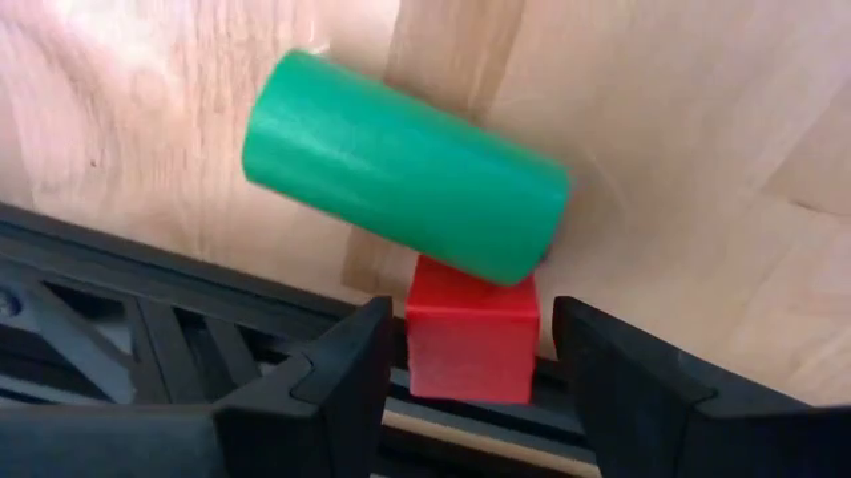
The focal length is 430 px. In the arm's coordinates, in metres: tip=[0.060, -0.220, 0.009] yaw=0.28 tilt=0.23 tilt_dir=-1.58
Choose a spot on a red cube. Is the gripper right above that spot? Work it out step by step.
Red cube: pixel (474, 341)
Spot straight below the gripper: (468, 318)
Gap right in the picture ≈ 0.000 m
Gap up in the picture ≈ 0.005 m (measured parallel to the ground, though from here the point appears below the landing spot)
Picture right, in the arm's axes = (cos(yaw), sin(yaw)) = (cos(0.28), sin(0.28)) = (0.961, 0.276)
Picture up, in the arm's axes = (-sin(yaw), cos(yaw)) = (-0.276, 0.961)
Move = gap right × picture right + gap up × picture up = 0.000 × (0.961, 0.276) + 0.005 × (-0.276, 0.961) = (-0.001, 0.005) m
Goal = tip + move = (0.060, -0.220) + (-0.001, 0.005) = (0.059, -0.215) m
Distance to move = √((-0.001)² + 0.005²) = 0.005 m
Lined up (within 0.02 m)? 0.005 < 0.02, so yes
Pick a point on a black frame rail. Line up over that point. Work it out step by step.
Black frame rail: pixel (158, 331)
Spot straight below the gripper: (468, 318)
Gap right in the picture ≈ -0.077 m
Gap up in the picture ≈ 0.000 m
Picture right, in the arm's axes = (cos(yaw), sin(yaw)) = (cos(0.28), sin(0.28)) = (0.961, 0.276)
Picture up, in the arm's axes = (-sin(yaw), cos(yaw)) = (-0.276, 0.961)
Move = gap right × picture right + gap up × picture up = -0.077 × (0.961, 0.276) + 0.000 × (-0.276, 0.961) = (-0.074, -0.021) m
Goal = tip + move = (0.060, -0.220) + (-0.074, -0.021) = (-0.014, -0.241) m
Distance to move = √((-0.074)² + (-0.021)²) = 0.077 m
Lined up before the move (within 0.02 m)? 0.077 ≥ 0.02, so no
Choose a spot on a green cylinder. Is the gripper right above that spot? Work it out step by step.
Green cylinder: pixel (398, 167)
Spot straight below the gripper: (468, 318)
Gap right in the picture ≈ -0.015 m
Gap up in the picture ≈ 0.045 m
Picture right, in the arm's axes = (cos(yaw), sin(yaw)) = (cos(0.28), sin(0.28)) = (0.961, 0.276)
Picture up, in the arm's axes = (-sin(yaw), cos(yaw)) = (-0.276, 0.961)
Move = gap right × picture right + gap up × picture up = -0.015 × (0.961, 0.276) + 0.045 × (-0.276, 0.961) = (-0.027, 0.039) m
Goal = tip + move = (0.060, -0.220) + (-0.027, 0.039) = (0.033, -0.181) m
Distance to move = √((-0.027)² + 0.039²) = 0.047 m
Lined up (within 0.02 m)? 0.047 ≥ 0.02, so no
